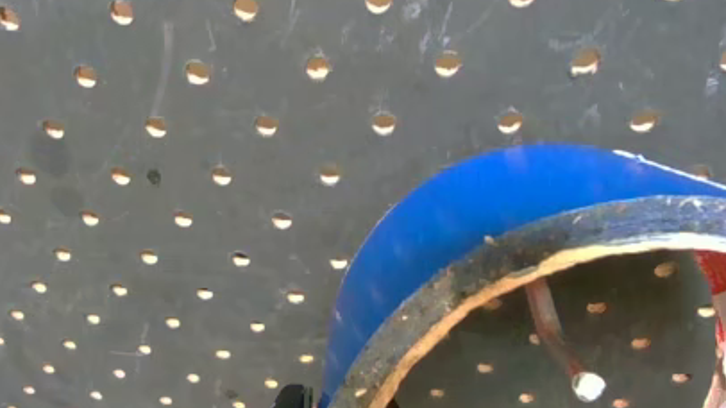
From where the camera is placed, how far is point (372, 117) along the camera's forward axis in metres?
0.127

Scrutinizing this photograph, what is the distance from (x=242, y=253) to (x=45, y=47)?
2.56 inches

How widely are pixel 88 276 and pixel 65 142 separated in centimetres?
4.2

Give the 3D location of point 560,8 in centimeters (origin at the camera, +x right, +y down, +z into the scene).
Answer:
(3.7, -3.7, 11.2)

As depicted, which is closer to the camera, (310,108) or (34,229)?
(310,108)

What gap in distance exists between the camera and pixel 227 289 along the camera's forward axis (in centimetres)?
15.6

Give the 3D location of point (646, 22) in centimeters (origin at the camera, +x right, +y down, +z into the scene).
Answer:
(5.2, -3.4, 11.2)

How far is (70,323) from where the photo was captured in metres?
0.170

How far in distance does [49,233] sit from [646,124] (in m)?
0.144

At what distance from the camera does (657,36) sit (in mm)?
113

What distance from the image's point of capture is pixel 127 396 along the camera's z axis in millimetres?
188

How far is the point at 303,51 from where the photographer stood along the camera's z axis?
0.120 m

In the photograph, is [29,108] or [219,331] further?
[219,331]

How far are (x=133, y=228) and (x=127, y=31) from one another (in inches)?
2.00

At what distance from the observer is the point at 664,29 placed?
0.368 feet

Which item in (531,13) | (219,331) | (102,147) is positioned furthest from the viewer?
(219,331)

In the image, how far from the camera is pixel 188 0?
11.7 cm

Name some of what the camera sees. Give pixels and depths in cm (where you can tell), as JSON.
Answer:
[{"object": "black perforated pegboard", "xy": [33, 101], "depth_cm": 12.9}, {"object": "thin metal hook", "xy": [562, 348]}, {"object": "brown cardboard core", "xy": [433, 315], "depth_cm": 7.2}]
